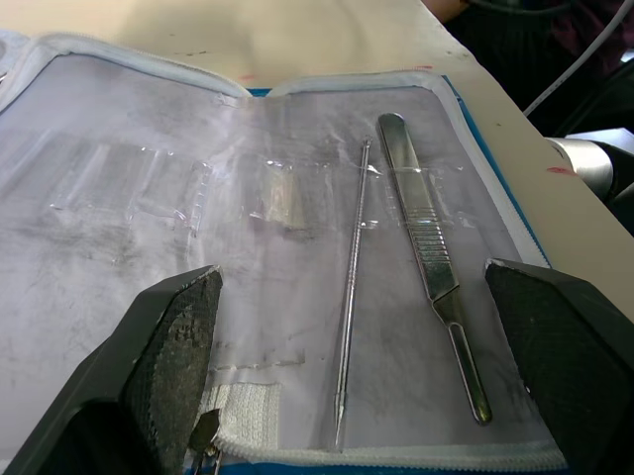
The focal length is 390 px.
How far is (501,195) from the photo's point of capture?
123 millimetres

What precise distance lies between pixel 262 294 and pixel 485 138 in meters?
0.110

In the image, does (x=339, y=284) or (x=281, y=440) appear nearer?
(x=281, y=440)

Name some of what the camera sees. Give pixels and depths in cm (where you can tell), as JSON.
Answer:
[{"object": "slender needle-like probe", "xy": [348, 317]}, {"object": "flat metal handle", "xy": [426, 259], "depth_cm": 10.4}]

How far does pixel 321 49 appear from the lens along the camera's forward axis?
0.762 feet

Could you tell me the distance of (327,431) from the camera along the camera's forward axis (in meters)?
0.076

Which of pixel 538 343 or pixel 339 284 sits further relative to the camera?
pixel 339 284

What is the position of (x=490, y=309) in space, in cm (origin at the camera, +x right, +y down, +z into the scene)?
(4.2, 1.8, 9.5)

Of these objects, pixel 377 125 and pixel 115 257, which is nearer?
pixel 115 257

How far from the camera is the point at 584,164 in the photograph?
304 millimetres

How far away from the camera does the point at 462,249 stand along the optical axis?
10.6cm

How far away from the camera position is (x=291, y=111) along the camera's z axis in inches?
6.27

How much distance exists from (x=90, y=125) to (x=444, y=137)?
0.130 m

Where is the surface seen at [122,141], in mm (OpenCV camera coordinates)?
(-70, -34, 138)

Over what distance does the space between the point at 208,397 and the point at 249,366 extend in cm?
1.0

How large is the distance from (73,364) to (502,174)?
0.138 metres

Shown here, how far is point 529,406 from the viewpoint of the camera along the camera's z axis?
81mm

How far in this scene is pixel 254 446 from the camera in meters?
0.074
